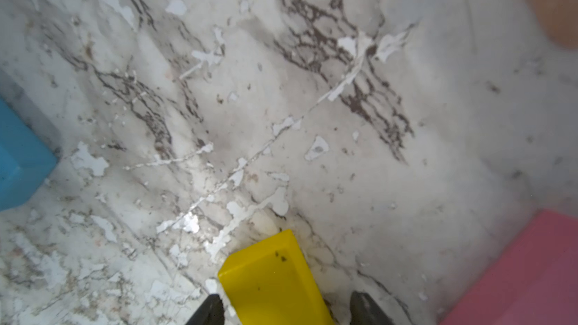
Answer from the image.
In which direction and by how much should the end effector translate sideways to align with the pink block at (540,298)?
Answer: For the pink block at (540,298): 8.8 cm right.
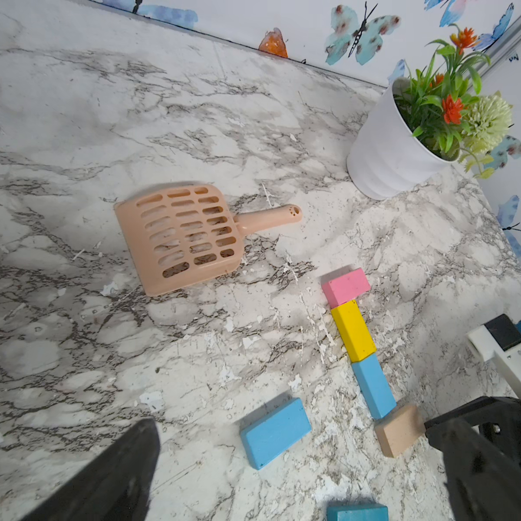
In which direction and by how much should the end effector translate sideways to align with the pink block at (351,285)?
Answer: For the pink block at (351,285): 6.4 cm right.
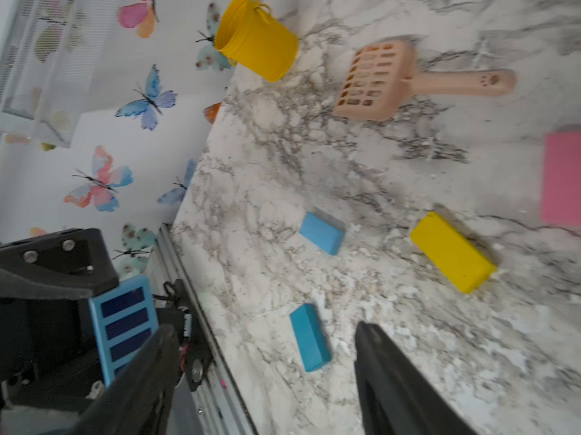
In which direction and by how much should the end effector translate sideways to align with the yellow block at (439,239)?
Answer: For the yellow block at (439,239): 15.4 cm right.
